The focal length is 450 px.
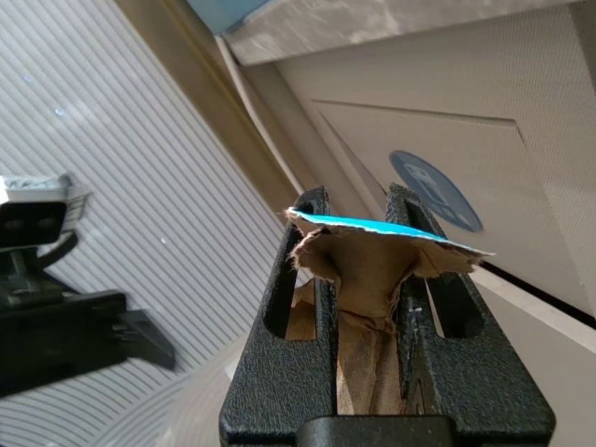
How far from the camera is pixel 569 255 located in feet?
0.846

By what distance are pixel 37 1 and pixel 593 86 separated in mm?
567

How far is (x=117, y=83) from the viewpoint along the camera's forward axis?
553mm

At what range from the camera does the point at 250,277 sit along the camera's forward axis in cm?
68.0

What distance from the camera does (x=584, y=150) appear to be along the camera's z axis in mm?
182

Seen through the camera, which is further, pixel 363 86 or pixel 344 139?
pixel 344 139

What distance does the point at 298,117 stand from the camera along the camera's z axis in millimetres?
530

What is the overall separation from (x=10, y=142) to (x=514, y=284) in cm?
56.9

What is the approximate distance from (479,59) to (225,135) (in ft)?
1.423

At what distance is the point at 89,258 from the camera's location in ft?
2.001

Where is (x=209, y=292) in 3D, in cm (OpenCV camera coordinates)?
(-12.8, 9.9, 66.9)

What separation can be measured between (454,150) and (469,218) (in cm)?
8.6

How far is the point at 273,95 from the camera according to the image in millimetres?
517

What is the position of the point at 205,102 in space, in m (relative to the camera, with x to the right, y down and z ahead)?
(-0.116, -0.153, 0.573)

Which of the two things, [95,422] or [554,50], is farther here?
[95,422]

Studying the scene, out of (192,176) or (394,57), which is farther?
(192,176)

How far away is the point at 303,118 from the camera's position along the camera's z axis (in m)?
0.531

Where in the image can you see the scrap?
[371, 270]
